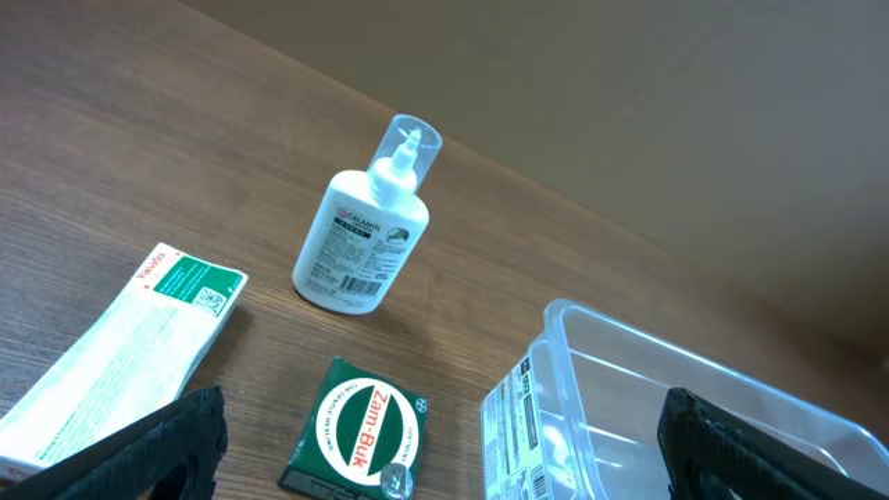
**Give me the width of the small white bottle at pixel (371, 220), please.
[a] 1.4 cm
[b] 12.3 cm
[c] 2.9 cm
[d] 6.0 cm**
d

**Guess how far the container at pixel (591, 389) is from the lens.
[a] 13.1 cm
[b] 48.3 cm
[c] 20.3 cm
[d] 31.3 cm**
d

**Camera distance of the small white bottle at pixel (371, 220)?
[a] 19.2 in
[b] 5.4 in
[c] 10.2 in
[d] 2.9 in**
c

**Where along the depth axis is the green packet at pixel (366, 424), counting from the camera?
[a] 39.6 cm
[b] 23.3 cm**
b

